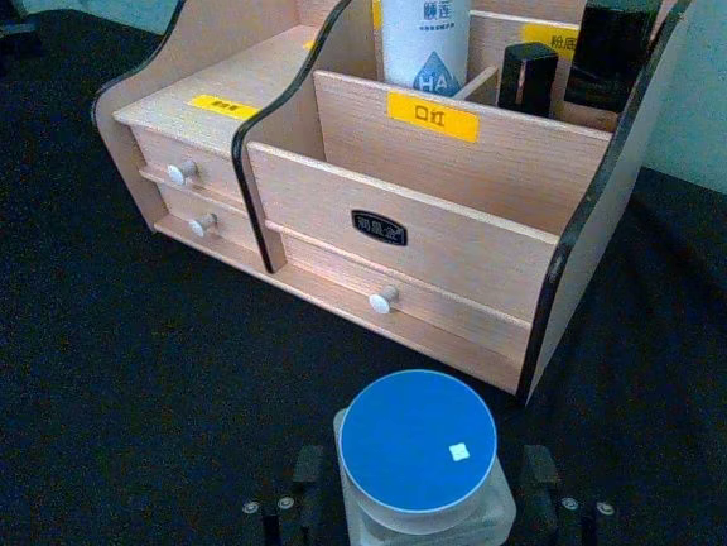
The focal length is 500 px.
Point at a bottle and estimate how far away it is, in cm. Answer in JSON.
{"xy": [424, 32], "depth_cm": 23.2}
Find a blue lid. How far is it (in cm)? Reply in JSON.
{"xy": [419, 430], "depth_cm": 16.3}
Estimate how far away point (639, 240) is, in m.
0.314
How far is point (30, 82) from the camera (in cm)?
54.8
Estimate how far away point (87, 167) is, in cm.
41.3
